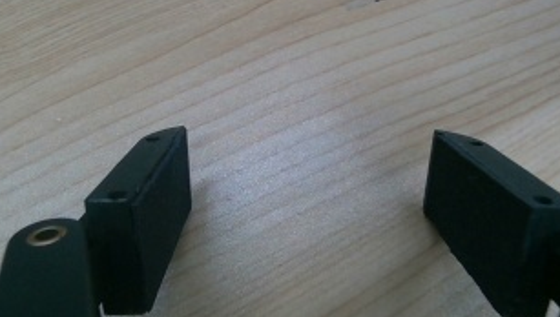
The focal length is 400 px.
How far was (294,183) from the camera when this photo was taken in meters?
0.112

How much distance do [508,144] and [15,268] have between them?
0.407ft

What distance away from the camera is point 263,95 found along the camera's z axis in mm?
124

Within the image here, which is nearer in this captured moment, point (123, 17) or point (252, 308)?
point (252, 308)

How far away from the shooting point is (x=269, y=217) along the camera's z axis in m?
0.107

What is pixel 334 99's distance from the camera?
0.124 meters

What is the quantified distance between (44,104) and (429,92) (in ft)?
0.398

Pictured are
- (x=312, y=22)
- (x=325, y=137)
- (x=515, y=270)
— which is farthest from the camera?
(x=312, y=22)

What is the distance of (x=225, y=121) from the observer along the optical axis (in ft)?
0.394

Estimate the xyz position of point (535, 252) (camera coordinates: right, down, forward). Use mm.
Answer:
(42, 15, 67)

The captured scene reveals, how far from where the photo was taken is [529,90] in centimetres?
12.8

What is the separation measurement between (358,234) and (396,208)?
13 mm

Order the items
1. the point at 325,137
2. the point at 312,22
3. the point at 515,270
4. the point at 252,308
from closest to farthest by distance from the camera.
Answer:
the point at 515,270 < the point at 252,308 < the point at 325,137 < the point at 312,22

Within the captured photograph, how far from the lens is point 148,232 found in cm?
6.9

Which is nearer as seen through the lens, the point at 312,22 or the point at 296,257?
the point at 296,257

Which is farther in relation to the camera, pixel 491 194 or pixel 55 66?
pixel 55 66

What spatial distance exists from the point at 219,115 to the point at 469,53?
3.43 inches

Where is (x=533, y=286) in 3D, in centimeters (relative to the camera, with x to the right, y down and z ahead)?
(4.3, 2.2, 6.9)

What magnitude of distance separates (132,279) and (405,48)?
0.367 ft

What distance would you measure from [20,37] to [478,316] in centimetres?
16.2

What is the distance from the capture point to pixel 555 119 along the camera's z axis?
0.403 ft

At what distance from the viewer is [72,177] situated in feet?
0.361

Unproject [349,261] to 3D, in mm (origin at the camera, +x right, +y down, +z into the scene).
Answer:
(18, 26, 103)
